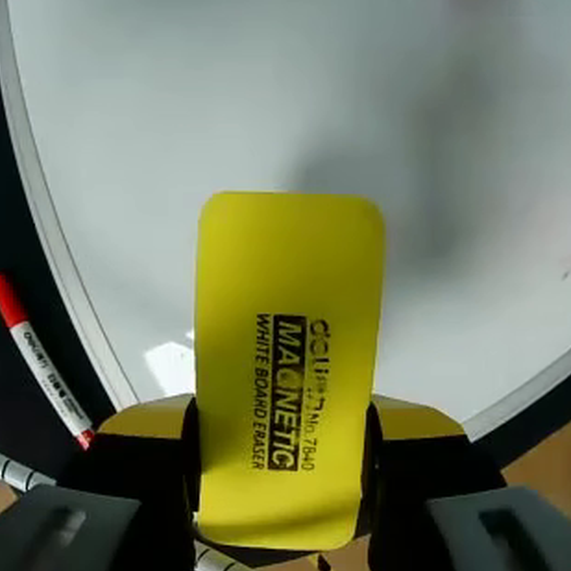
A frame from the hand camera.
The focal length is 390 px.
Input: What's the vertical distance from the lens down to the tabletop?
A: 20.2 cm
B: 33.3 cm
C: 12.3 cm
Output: A
